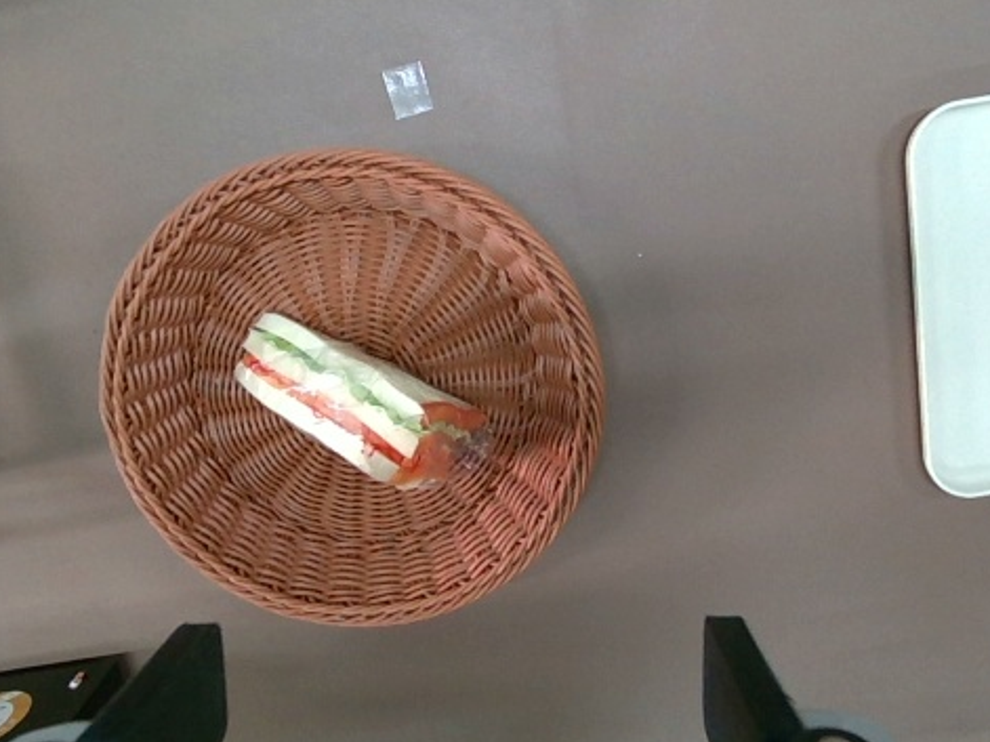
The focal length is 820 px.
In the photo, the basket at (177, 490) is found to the left of the gripper.
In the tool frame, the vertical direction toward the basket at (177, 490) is down.
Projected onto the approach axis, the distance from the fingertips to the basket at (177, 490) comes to 32.7 centimeters.
